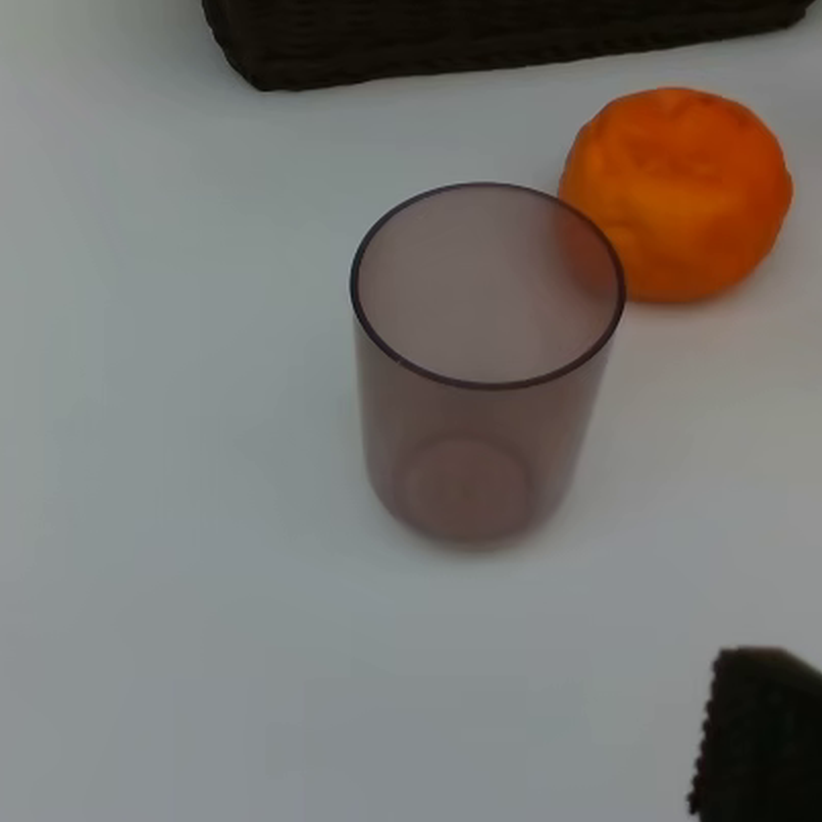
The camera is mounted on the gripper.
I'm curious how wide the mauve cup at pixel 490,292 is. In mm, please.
66 mm.

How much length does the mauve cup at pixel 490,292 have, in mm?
109 mm.

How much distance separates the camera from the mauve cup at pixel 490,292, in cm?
37.7 cm.

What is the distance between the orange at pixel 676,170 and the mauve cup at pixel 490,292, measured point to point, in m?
0.090 m.

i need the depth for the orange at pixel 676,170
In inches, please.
16.4 in.

